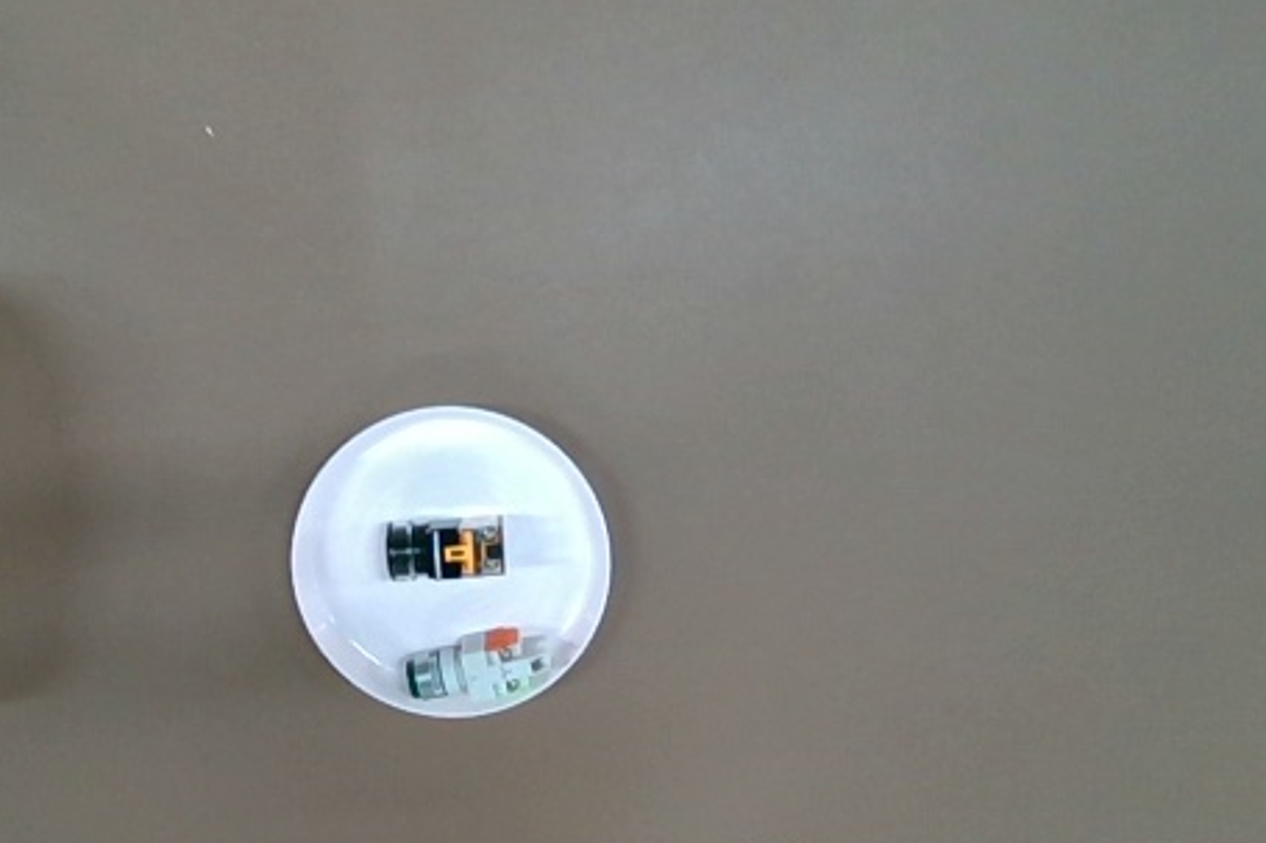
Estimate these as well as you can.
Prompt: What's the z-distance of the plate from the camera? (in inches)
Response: 24.7 in

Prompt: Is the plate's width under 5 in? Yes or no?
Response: No

